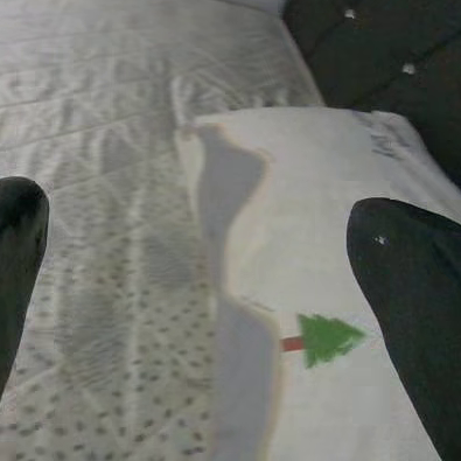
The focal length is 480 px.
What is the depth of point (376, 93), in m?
0.782
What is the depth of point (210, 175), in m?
0.566
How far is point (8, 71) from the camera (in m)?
0.769
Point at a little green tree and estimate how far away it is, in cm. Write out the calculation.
Location: (327, 337)
Opposite edges: (308, 368), (334, 319)
Span in pixels = sqrt((334 - 308)**2 + (368 - 319)**2) = 55 px
Physical span ~ 4.2 cm
Distance from the camera = focal length * physical span / span in pixels = 480 * 4.2 / 55 = 36.7 cm
